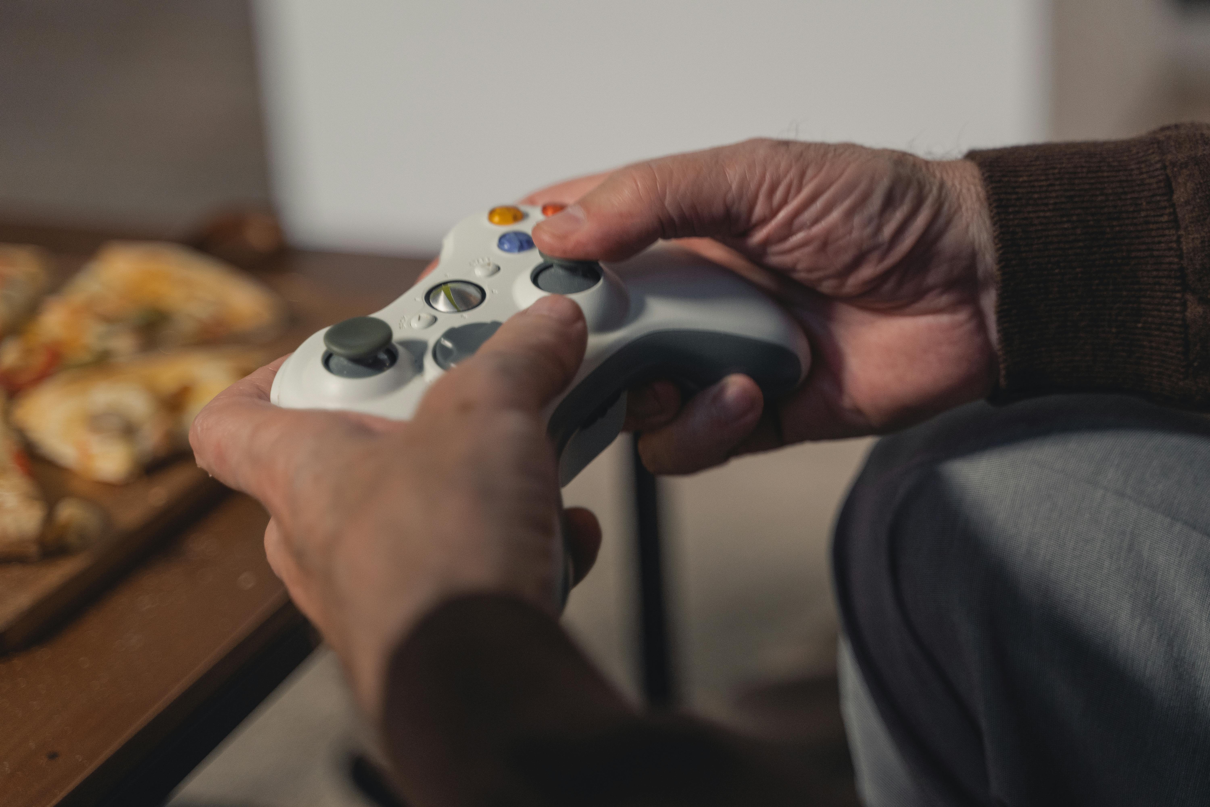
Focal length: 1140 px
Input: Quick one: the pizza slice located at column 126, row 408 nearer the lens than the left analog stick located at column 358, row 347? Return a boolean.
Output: False
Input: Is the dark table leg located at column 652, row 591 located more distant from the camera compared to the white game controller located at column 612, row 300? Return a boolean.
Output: True
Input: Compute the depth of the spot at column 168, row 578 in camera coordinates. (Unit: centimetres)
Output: 34.9 centimetres.
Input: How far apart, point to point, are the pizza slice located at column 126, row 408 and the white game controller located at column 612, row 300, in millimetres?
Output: 185 millimetres.
